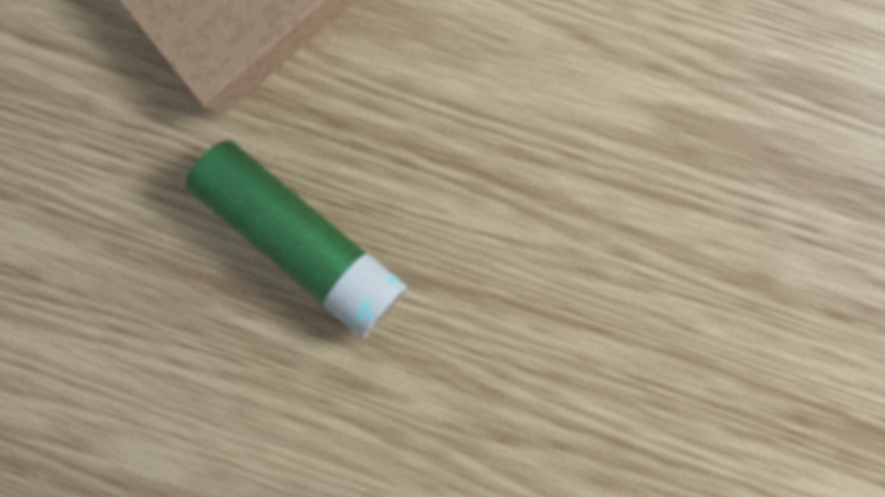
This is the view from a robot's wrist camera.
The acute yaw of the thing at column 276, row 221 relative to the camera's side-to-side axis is 39°.
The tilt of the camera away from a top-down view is 8°.
